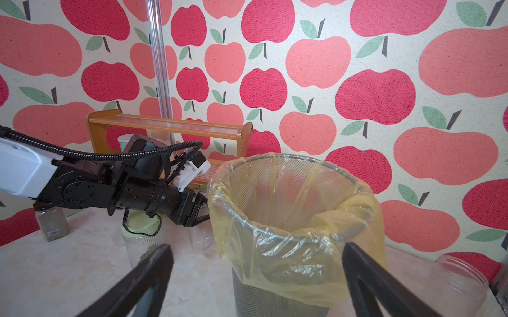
In a copy of this image mirrored left-to-right, is the pale green lid to the right or left of the tall slim tube?
Answer: right
If the picture were mirrored top-to-bottom, would the pale green lid then sit nearer the bottom edge than the tall slim tube?
Answer: yes
If you counted objects on each side of the photo's vertical midline, which side's count, left or right, would include the brown-capped jar?
Answer: left
If you read the photo like a line of English text, does the pale green lid come before or after the middle?
Answer: before
If the brown-capped jar rolls and bumps the tall slim tube, does the tall slim tube get pushed left or right as the camera sees it?
Answer: right
